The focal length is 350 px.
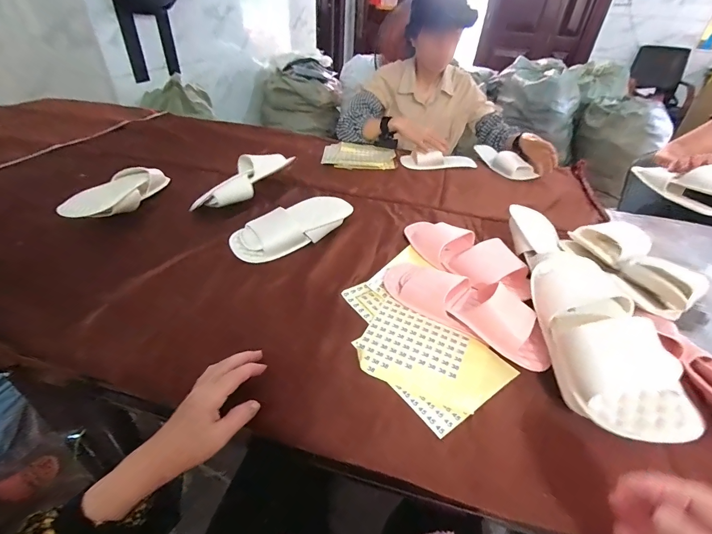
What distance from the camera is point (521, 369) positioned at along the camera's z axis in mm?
462

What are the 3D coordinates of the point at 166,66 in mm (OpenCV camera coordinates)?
(-948, -1003, 1744)

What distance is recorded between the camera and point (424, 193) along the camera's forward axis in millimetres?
954

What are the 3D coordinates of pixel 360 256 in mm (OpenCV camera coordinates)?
(9, -21, 664)

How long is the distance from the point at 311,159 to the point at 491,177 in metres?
0.515

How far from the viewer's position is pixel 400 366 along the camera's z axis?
0.466m

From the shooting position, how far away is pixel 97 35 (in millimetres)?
1326

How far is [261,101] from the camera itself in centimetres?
256.1

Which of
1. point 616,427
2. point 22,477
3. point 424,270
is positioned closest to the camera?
point 616,427

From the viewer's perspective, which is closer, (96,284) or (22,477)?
(96,284)

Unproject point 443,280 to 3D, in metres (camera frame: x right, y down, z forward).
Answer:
(0.142, 0.022, 0.563)

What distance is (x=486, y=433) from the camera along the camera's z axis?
15.82 inches

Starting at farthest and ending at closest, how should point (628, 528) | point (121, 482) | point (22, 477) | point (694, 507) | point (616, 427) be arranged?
1. point (22, 477)
2. point (616, 427)
3. point (121, 482)
4. point (628, 528)
5. point (694, 507)

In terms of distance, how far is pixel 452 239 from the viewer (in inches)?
25.89

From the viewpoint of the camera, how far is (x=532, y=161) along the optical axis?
1.038m

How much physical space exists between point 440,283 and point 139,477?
444 mm

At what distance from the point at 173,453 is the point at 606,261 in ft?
2.166

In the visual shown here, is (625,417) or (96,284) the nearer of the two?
(625,417)

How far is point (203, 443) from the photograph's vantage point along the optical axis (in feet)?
1.130

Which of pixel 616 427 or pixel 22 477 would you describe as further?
pixel 22 477

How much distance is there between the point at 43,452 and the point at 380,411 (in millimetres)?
1226

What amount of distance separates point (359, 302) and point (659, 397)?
1.231 feet

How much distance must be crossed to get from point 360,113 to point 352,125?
0.074m
